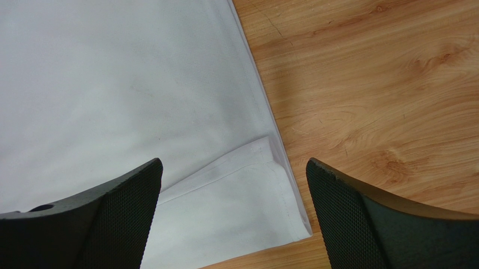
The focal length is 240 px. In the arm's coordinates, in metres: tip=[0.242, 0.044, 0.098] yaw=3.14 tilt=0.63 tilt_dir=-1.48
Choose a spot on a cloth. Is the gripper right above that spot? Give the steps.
Cloth: pixel (130, 82)
Going straight down, the gripper lands at: (242, 129)
Offset right in the image ≈ -0.105 m
Offset up in the image ≈ 0.045 m
Image right, in the arm's axes = (cos(yaw), sin(yaw)) = (cos(3.14), sin(3.14)) = (-1.000, 0.002)
Image up, in the arm's axes = (-sin(yaw), cos(yaw)) = (-0.002, -1.000)
Move = offset right × image right + offset up × image up = -0.105 × (-1.000, 0.002) + 0.045 × (-0.002, -1.000) = (0.105, -0.045) m
Goal = tip + move = (0.242, 0.044) + (0.105, -0.045) = (0.347, -0.001) m
Length of the move = √(0.105² + (-0.045)²) = 0.114 m
Lined up (within 0.02 m)? 0.114 ≥ 0.02, so no
